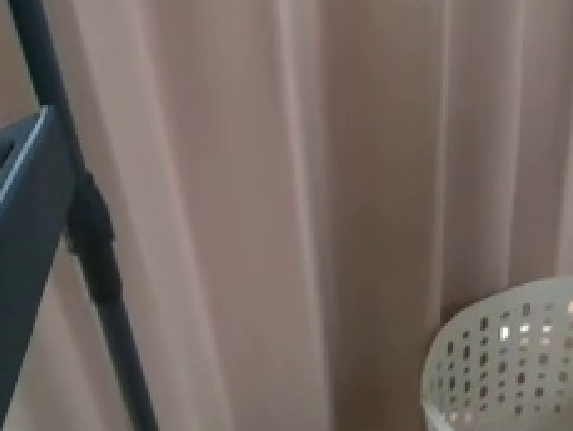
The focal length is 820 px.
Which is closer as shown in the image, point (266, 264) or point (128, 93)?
point (128, 93)

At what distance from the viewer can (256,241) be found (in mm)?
956

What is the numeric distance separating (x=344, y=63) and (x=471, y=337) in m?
0.455

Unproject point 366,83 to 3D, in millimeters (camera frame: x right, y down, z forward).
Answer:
(93, -155, 953)

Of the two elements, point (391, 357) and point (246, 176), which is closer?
point (246, 176)

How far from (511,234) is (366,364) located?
0.315 m

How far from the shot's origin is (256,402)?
112.1cm

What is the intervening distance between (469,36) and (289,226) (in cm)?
31.8

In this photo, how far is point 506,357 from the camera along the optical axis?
1217 millimetres

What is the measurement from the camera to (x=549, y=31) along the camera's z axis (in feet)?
3.650

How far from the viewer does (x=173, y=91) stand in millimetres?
853

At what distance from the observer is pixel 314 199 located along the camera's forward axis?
0.966 metres

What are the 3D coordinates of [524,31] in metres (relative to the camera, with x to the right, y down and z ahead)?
(0.313, -0.244, 1.060)

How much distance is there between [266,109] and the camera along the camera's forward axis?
0.856 meters

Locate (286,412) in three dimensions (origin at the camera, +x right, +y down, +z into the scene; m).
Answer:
(0.000, 0.262, 1.124)

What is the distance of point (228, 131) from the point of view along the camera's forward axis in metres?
0.876

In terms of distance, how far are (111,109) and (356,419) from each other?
732 millimetres

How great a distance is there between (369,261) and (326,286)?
75 millimetres

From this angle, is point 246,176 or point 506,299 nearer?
point 246,176

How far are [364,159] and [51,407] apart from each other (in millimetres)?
456

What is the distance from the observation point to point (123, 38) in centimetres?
78.2
